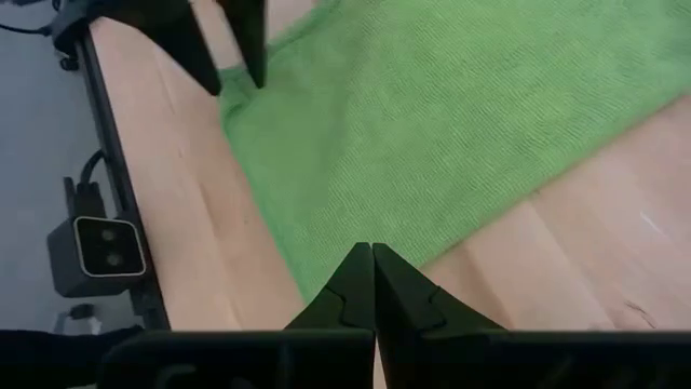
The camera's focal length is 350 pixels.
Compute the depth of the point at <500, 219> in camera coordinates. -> around 0.192 meters
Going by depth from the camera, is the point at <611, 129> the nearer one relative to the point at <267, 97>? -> yes
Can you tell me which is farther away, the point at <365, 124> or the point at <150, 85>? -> the point at <150, 85>
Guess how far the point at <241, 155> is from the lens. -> around 0.252 meters
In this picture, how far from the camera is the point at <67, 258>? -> around 0.210 meters
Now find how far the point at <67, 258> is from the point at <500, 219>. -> around 0.255 meters
